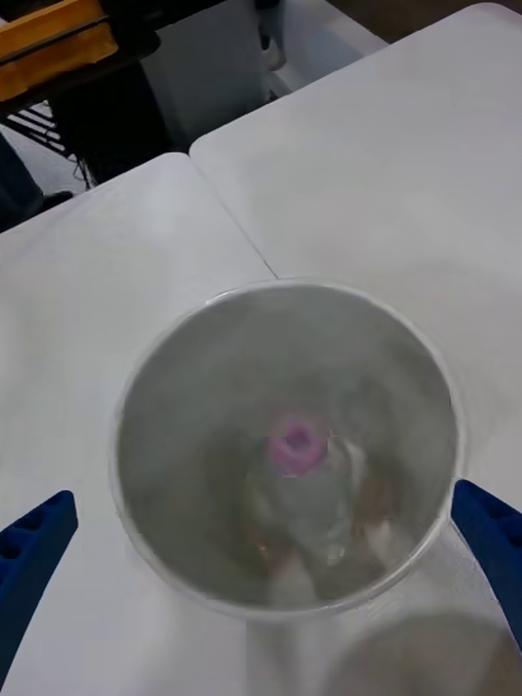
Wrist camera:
In the depth comparison of the surface at (352, 243) and the gray bin located at (151, 457), the closer one is the gray bin located at (151, 457).
In the depth comparison of the surface at (302, 540) and the surface at (390, 178), the closer one is the surface at (302, 540).
In the depth comparison of the surface at (441, 290) and the surface at (468, 42), the closer one is the surface at (441, 290).
The real-world distance between the gray bin located at (151, 457) and the surface at (390, 178) is approximately 0.542 m.
The surface at (489, 469) lies at roughly 0.472 m from the camera.
Measured from the camera, the surface at (180, 620) is 0.449 m away.
